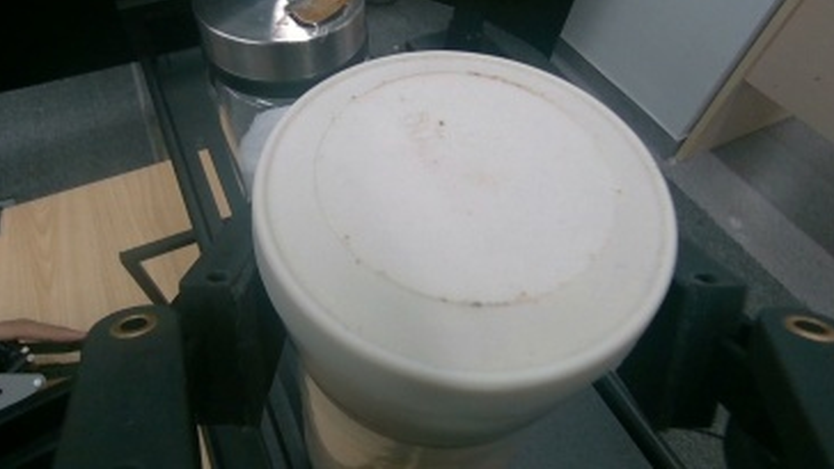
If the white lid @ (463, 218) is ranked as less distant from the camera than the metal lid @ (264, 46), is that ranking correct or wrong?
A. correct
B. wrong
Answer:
A
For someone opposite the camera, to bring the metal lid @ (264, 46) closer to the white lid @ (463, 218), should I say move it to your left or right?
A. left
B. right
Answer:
A
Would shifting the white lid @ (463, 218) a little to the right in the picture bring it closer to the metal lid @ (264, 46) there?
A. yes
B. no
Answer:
B
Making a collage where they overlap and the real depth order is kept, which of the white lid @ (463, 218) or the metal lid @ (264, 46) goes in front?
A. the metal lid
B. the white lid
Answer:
B
